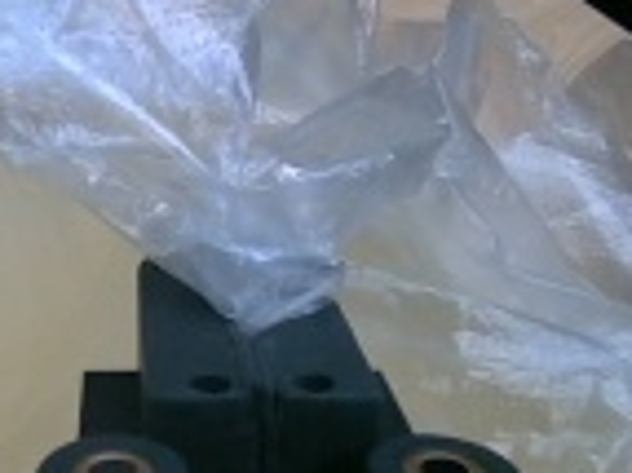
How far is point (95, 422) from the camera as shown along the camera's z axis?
0.087 m

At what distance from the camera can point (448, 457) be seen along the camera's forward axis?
78 mm

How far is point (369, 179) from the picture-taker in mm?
123

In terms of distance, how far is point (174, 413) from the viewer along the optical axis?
0.080 meters

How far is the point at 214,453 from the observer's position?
0.082 m

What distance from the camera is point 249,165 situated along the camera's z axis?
0.116m

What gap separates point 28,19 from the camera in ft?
0.409

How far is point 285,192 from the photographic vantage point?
0.115m
